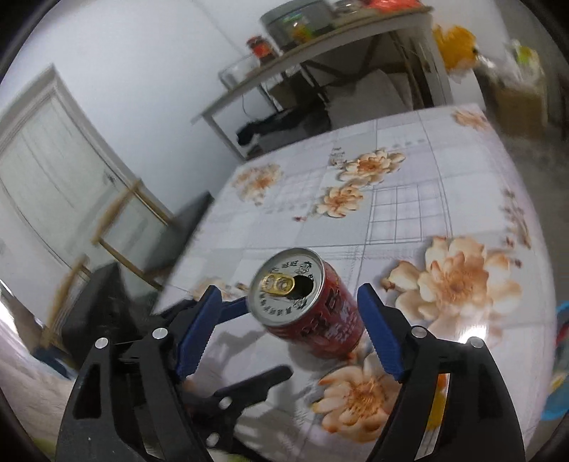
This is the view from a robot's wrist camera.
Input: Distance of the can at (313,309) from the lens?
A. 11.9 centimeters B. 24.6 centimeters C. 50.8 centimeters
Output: A
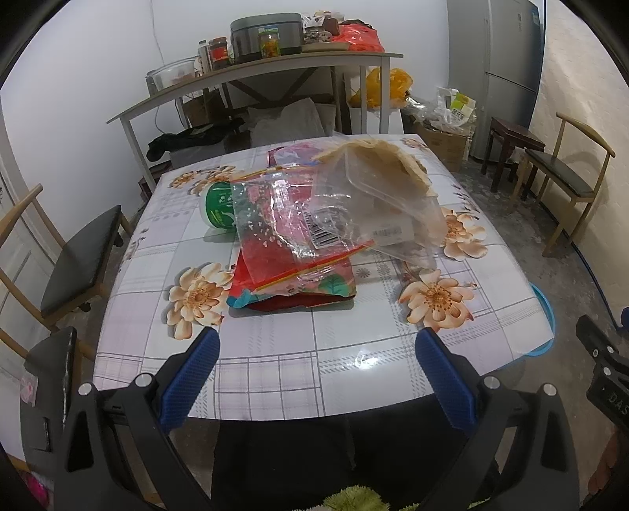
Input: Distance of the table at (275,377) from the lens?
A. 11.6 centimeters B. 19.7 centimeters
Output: B
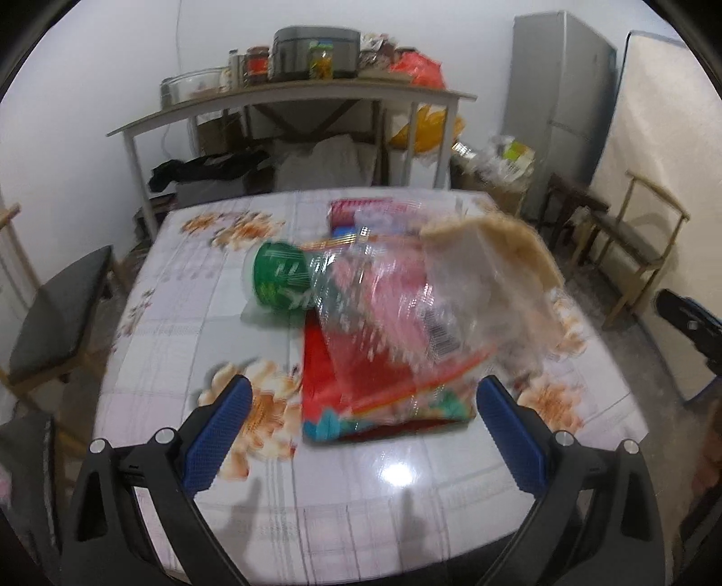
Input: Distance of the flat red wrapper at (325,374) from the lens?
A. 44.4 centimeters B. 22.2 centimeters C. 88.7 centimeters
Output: B
